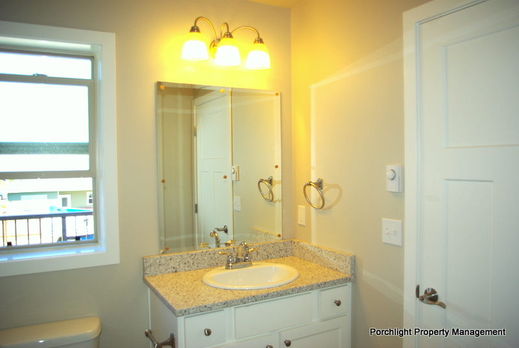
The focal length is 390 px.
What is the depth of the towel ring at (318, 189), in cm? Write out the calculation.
Edges: (318, 178), (318, 209)
Real span ≈ 17.6 cm
Span in pixels = 209 - 178 = 31 px
Depth = focal length * real span / span in pixels = 390 * 17.6 / 31 = 221.4 cm
